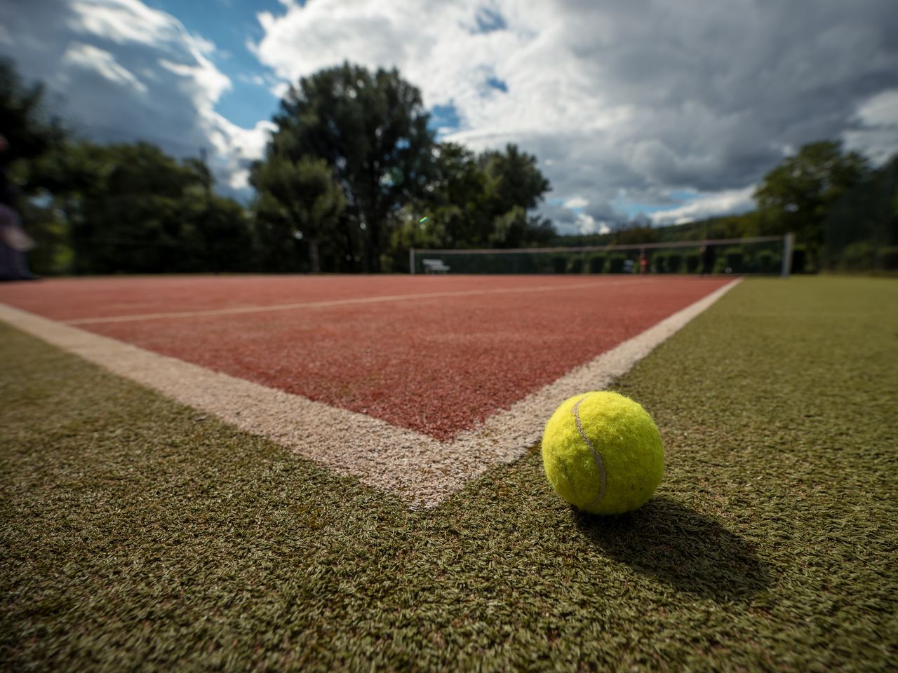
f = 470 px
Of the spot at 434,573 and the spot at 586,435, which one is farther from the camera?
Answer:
The more distant is the spot at 586,435.
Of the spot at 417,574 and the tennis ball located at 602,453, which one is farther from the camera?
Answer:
The more distant is the tennis ball located at 602,453.
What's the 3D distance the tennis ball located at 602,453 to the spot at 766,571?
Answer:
That's roughly 83 millimeters.
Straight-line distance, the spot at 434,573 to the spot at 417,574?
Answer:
Looks like 8 millimeters.
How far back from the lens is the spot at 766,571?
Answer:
Roughly 208 millimeters from the viewpoint.
